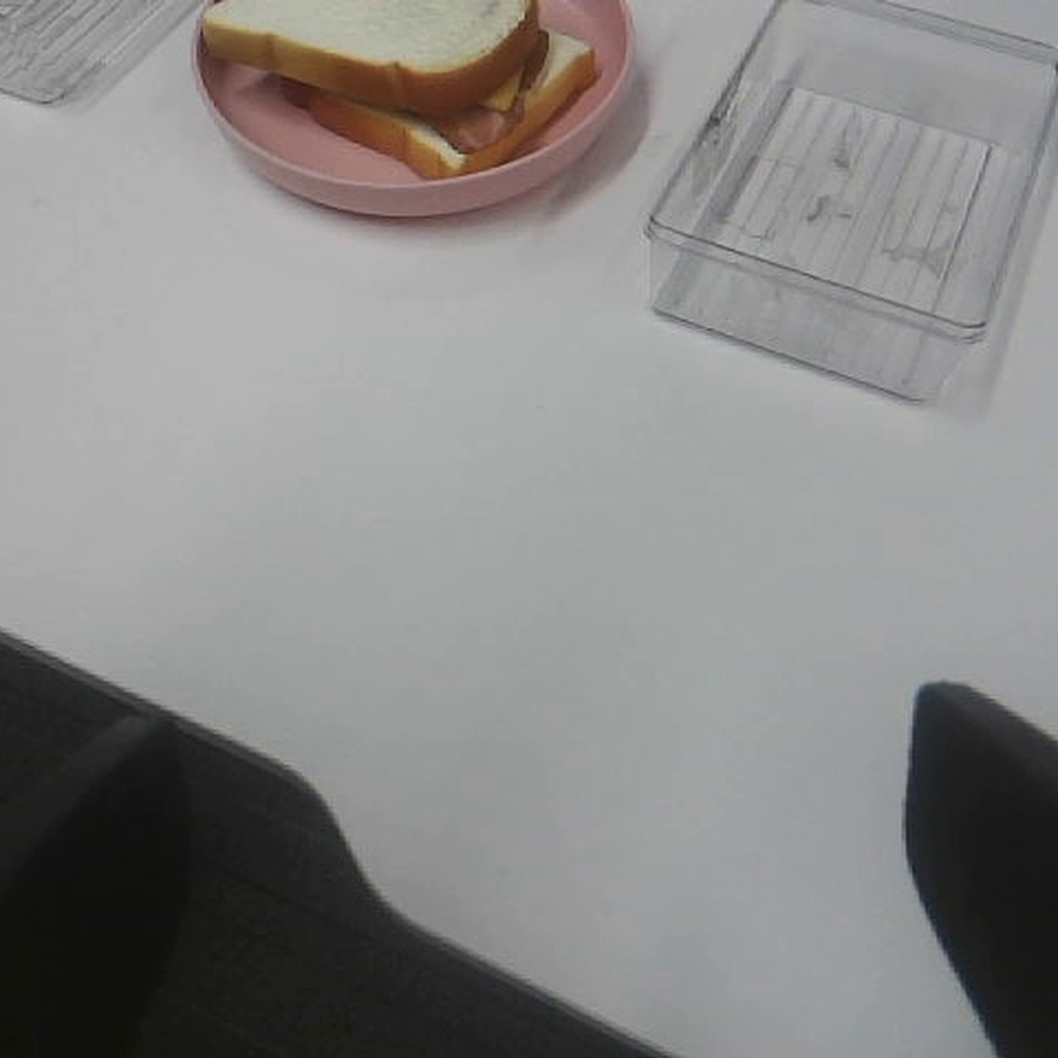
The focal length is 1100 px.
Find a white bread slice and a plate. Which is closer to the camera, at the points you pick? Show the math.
White bread slice: at (426, 56), depth ≈ 47.0 cm
Plate: at (270, 131), depth ≈ 51.7 cm
Comparison: 47.0 < 51.7
Answer: white bread slice
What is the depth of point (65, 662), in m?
0.38
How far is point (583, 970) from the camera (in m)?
0.32
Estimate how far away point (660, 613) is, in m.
0.39
